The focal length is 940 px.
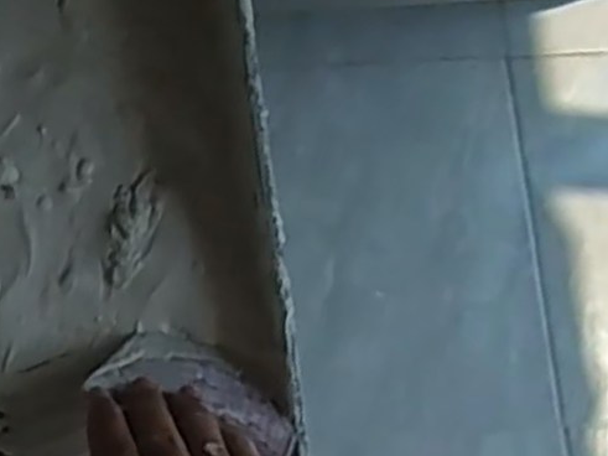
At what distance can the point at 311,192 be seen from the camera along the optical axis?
1022mm

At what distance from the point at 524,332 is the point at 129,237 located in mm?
639

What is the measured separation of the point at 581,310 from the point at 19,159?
0.728 m

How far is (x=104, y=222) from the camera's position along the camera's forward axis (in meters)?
0.495

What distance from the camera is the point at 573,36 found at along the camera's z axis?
1099 mm

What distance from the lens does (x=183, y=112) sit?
1.695 feet

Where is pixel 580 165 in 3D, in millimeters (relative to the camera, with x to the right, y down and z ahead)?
(285, -69, 1091)

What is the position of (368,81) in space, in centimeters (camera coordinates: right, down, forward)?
(6.4, -15.8, 104.0)

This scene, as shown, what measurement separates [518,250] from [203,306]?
0.619 metres

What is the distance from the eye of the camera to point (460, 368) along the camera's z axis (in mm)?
1013

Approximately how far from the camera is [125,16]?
0.522 metres

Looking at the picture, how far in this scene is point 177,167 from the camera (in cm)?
51.2

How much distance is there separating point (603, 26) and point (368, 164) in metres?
0.304

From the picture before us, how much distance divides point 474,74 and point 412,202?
162 mm

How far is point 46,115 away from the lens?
19.84 inches

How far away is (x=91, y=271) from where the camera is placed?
488 millimetres

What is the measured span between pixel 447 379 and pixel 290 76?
351 millimetres

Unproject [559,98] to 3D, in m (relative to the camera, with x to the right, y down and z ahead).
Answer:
(0.265, -0.141, 1.093)
